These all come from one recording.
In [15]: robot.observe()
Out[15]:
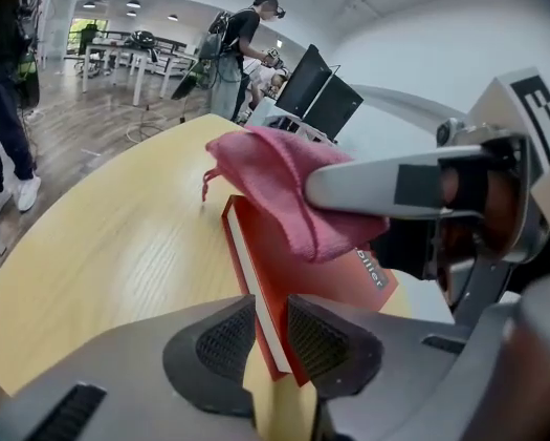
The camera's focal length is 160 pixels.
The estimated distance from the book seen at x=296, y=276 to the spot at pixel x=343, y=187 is 8.9 centimeters.
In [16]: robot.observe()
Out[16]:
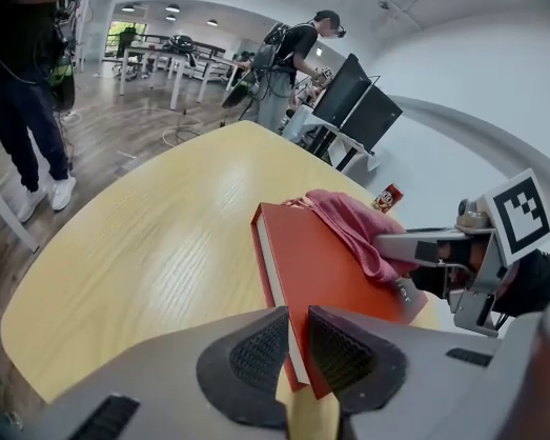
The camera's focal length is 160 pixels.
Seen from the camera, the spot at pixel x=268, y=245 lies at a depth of 14.0 centimeters.
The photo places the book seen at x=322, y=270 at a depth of 13.7 centimeters.
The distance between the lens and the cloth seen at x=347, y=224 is 18.1 centimeters.
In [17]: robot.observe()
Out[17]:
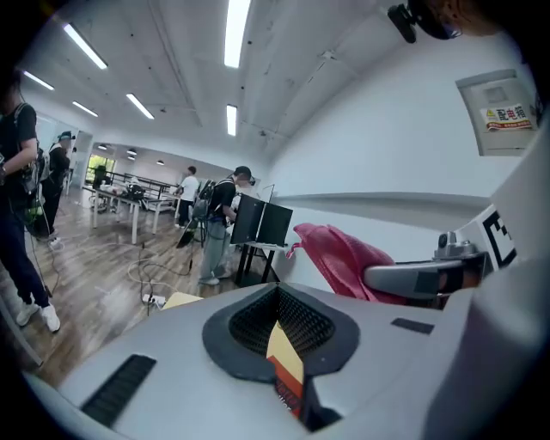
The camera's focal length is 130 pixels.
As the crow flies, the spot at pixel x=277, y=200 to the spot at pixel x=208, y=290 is 226.4 centimeters.
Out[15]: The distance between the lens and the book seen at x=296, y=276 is 13.5 centimeters.
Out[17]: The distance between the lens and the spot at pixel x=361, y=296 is 11.3 centimeters.
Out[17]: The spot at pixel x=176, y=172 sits 413.0 centimeters from the camera.
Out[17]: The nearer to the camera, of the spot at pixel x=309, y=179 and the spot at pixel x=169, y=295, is the spot at pixel x=169, y=295.
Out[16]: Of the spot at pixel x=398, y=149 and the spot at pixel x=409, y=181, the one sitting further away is the spot at pixel x=398, y=149.
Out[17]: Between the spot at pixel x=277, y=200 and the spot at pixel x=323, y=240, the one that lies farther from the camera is the spot at pixel x=277, y=200.
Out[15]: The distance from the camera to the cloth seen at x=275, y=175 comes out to 10.7 centimeters.
